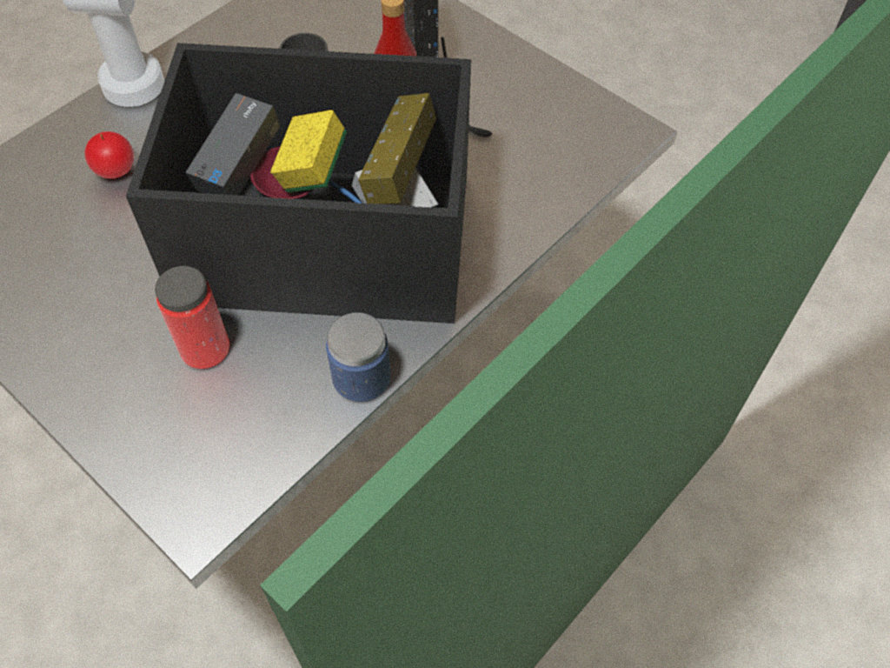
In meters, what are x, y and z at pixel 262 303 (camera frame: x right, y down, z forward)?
(-0.240, -0.040, 1.245)

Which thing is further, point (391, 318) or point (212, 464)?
point (391, 318)

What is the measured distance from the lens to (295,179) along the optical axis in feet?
3.793

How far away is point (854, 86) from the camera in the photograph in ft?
2.607

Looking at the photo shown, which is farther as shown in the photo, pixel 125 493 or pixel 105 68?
pixel 105 68

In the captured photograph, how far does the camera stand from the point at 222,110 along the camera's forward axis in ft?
4.263

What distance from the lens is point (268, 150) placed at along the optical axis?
3.981 ft

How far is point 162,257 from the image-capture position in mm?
1174

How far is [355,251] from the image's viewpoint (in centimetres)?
113.5

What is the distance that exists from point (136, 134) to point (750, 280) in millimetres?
939

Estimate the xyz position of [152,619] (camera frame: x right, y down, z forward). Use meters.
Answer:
(-0.535, 0.522, 1.730)

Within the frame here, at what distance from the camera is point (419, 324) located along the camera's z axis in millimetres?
1250

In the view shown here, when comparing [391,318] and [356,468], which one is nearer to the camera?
[391,318]

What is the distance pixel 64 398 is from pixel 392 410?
34.00 inches

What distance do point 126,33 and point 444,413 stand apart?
42.42 inches

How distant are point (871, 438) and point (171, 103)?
59.68 inches

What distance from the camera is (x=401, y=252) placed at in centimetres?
112.9
